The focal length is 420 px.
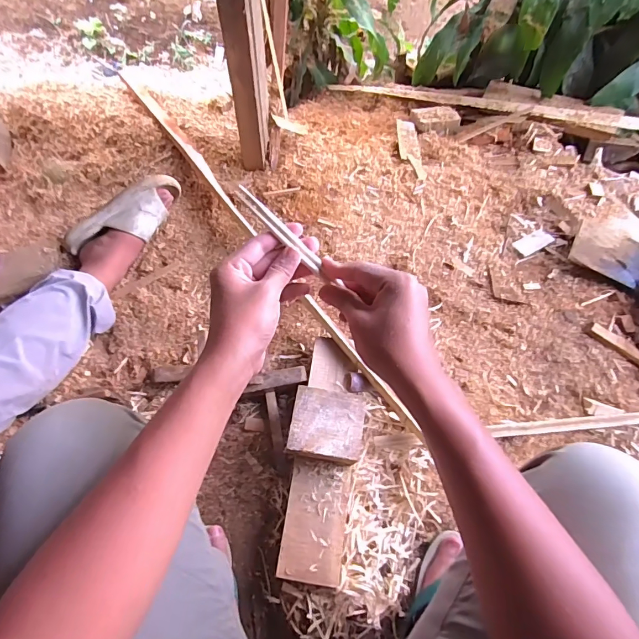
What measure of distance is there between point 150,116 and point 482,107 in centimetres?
95.2

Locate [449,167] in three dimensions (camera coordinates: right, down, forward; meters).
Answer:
(0.346, -0.403, 1.107)

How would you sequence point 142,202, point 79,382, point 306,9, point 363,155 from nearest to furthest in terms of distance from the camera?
point 79,382, point 142,202, point 363,155, point 306,9

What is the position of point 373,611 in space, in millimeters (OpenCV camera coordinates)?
(80, 427, 609)

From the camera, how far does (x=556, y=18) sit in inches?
43.15

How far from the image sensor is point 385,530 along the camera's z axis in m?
0.685

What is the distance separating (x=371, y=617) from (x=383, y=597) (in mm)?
32

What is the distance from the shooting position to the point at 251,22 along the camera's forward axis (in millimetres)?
762

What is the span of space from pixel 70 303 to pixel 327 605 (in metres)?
0.715

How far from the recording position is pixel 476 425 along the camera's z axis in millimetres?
321

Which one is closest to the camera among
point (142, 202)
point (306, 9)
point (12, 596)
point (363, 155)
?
point (12, 596)

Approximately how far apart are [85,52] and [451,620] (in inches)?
115.00

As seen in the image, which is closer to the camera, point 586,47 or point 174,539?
point 174,539

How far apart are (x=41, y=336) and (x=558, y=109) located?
140.1cm

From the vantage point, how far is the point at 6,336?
74.6cm

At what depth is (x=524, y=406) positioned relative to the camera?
800mm

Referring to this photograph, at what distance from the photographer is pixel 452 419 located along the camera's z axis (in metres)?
0.319

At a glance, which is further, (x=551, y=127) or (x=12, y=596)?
(x=551, y=127)

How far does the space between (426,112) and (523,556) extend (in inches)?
46.83

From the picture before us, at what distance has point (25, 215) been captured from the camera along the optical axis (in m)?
1.088

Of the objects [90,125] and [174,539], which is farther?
[90,125]

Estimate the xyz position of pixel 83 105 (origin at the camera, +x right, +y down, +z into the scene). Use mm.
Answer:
(-660, -600, 1166)

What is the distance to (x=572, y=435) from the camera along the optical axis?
0.777 meters
